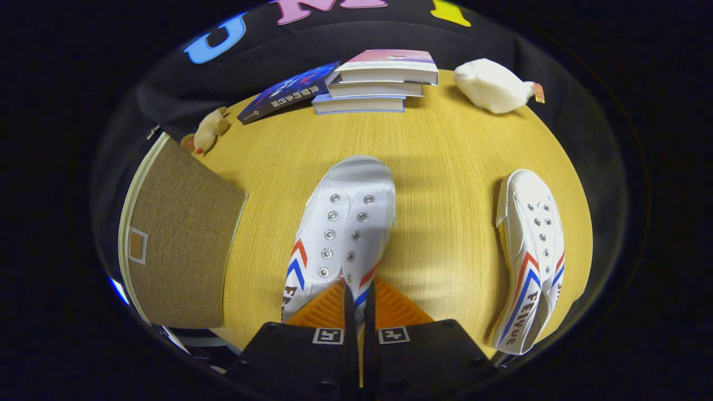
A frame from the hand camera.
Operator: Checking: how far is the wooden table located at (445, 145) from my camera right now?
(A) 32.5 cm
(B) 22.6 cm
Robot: B
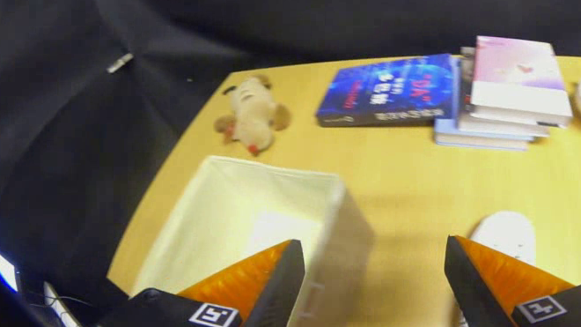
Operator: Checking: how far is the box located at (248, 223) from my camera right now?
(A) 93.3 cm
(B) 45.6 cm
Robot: B
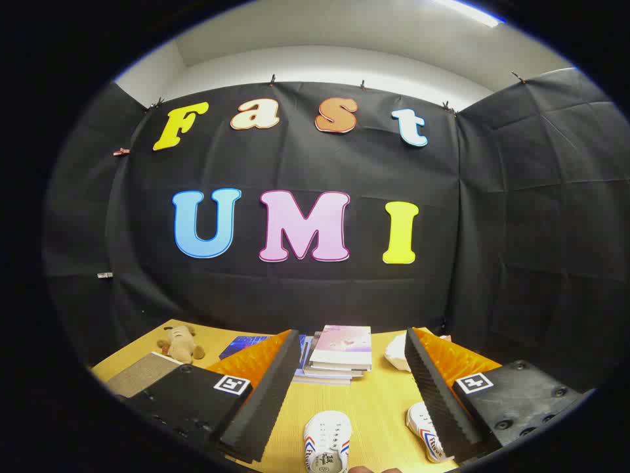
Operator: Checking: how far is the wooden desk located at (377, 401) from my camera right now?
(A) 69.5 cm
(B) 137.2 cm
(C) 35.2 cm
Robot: C
